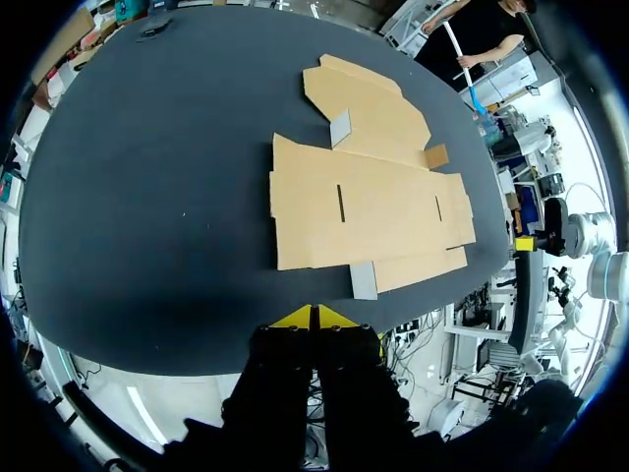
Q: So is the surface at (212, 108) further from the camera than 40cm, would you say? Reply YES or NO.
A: NO
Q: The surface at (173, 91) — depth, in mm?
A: Somewhere near 172mm.
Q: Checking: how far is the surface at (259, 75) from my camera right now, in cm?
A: Looks like 22cm.
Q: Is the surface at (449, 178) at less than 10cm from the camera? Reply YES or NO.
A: NO
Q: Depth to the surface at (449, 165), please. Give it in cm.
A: About 35cm from the camera.
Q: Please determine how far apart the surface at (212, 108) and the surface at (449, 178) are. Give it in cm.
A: Roughly 40cm.
